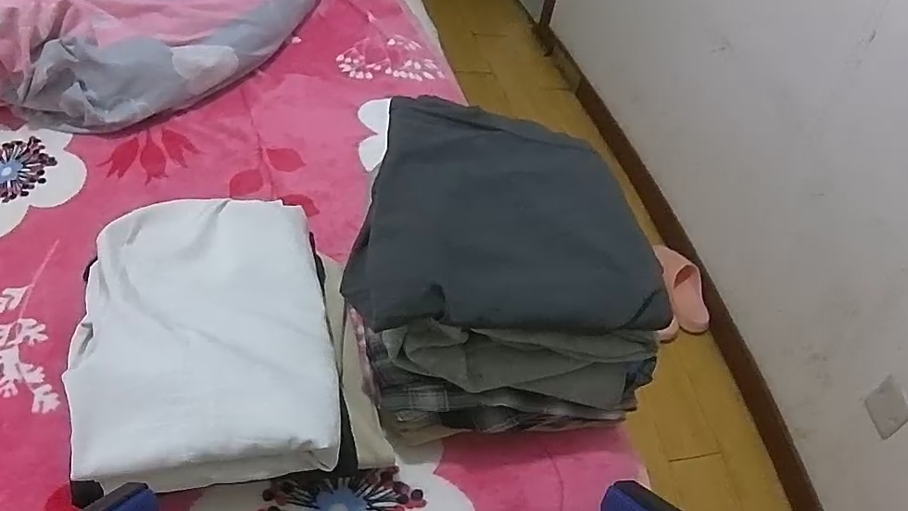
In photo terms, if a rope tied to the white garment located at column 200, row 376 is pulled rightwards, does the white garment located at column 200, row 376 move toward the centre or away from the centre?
toward the centre
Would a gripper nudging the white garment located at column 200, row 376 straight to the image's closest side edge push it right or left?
left
